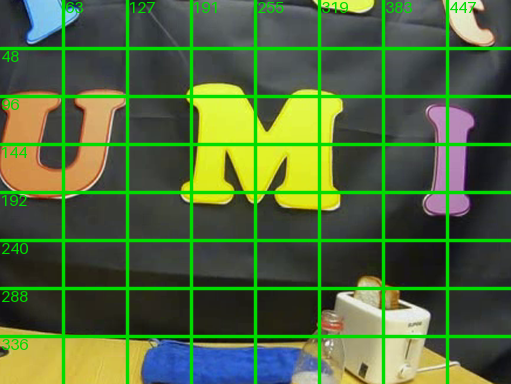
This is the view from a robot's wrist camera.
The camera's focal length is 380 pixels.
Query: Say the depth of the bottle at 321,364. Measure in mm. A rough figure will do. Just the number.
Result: 356
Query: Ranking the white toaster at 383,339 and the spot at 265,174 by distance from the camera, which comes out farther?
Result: spot at 265,174
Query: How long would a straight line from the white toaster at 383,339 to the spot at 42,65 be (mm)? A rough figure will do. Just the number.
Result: 1006
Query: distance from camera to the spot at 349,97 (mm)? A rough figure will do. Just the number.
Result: 833
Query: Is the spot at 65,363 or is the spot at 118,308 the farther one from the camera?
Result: spot at 118,308
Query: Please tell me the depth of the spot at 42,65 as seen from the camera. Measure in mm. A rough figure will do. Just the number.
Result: 781
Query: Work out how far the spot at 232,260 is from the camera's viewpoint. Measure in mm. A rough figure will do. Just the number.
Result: 748
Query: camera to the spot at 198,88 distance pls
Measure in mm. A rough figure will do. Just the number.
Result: 797
